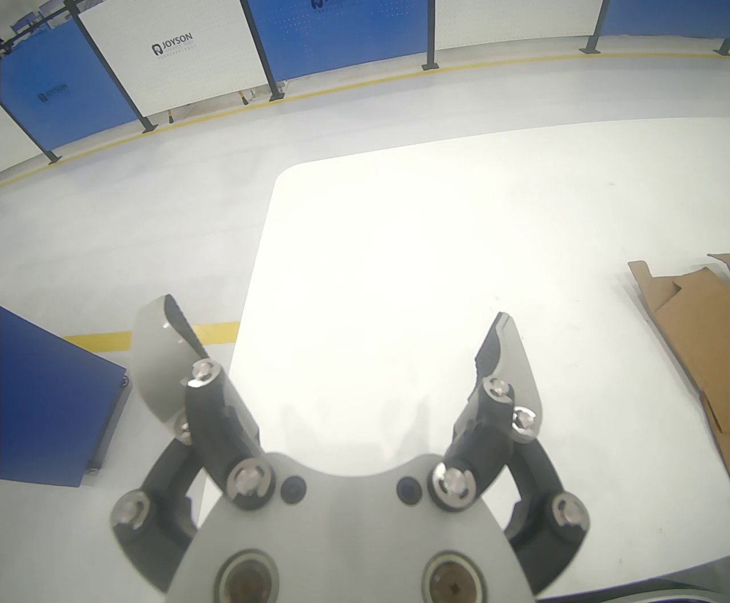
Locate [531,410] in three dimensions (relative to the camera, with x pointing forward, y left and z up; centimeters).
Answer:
(8.1, -5.4, -3.3)

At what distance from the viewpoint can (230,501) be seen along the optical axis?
6.0 cm

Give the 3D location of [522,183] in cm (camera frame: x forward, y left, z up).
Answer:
(40.2, -25.3, 17.7)

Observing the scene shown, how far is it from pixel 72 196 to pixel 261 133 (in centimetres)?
194.1

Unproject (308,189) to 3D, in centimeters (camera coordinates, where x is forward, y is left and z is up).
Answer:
(48.2, 8.1, 19.9)

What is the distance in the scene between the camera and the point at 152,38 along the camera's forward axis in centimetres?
236.0

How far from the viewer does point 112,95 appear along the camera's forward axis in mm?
2799

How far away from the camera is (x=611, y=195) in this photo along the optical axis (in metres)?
0.361

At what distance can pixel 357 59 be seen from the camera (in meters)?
2.559

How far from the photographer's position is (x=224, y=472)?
6.9 centimetres

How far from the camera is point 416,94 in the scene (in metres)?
2.228

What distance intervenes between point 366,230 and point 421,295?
0.447 ft

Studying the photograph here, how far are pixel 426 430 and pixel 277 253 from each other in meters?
0.303

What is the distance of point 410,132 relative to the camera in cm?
189.2

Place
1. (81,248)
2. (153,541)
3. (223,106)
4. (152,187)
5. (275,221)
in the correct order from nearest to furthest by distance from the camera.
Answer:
(153,541)
(275,221)
(81,248)
(152,187)
(223,106)

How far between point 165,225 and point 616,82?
349.2 cm

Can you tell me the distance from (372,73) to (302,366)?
3.342m

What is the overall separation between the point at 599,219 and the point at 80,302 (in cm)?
220.3

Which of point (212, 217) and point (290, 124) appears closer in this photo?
point (212, 217)

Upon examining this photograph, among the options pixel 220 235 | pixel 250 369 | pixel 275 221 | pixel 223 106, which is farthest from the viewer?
pixel 223 106

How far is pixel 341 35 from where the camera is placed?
7.755 ft

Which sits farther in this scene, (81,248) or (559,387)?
(81,248)

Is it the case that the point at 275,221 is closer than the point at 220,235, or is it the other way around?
the point at 275,221
